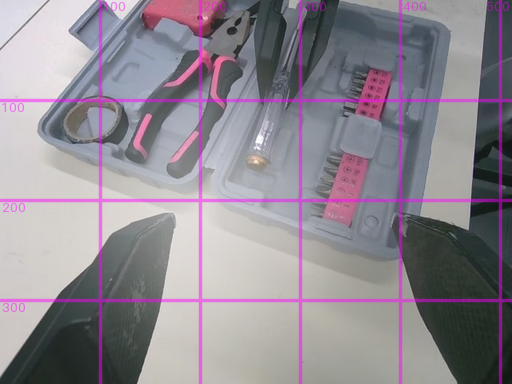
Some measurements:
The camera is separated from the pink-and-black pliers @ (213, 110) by 21 cm.
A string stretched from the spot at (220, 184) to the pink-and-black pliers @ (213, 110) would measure 6 cm.
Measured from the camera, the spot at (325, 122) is 22 cm away.
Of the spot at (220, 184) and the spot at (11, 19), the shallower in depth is the spot at (220, 184).
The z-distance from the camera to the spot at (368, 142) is 20 cm.
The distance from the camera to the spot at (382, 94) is 21 cm.
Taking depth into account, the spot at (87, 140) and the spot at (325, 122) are 16 cm apart.
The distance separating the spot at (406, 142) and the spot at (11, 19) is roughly 36 cm.
